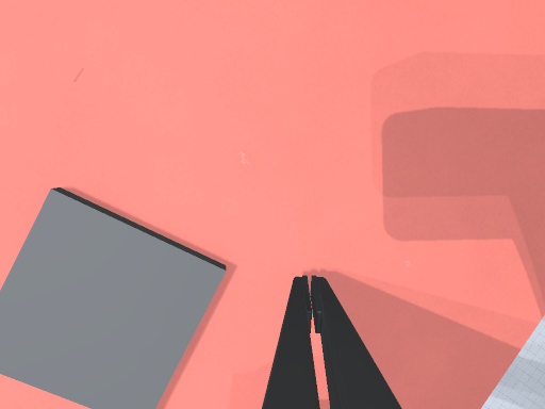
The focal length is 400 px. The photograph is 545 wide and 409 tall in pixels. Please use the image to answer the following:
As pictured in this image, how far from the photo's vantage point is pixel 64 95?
9.9 cm

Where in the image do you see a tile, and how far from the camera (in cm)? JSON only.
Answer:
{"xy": [100, 306], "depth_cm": 10.0}

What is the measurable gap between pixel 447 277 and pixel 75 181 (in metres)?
0.11

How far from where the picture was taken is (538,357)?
3.380ft

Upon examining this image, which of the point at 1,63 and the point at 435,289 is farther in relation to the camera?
the point at 435,289

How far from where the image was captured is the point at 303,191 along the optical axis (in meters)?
0.11

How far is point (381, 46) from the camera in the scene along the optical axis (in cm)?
10.9

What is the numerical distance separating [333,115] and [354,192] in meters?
0.02

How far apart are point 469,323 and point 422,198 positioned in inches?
1.62

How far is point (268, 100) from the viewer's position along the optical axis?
10.6 centimetres

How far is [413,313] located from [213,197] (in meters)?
0.07

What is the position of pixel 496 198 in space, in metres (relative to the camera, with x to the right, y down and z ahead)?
(0.066, -0.002, 0.118)

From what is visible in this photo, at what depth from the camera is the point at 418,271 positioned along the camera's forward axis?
11.7 cm

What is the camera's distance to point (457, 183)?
0.380 feet

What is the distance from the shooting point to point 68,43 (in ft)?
0.32

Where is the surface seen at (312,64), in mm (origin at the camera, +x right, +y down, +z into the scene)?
(11, -37, 107)
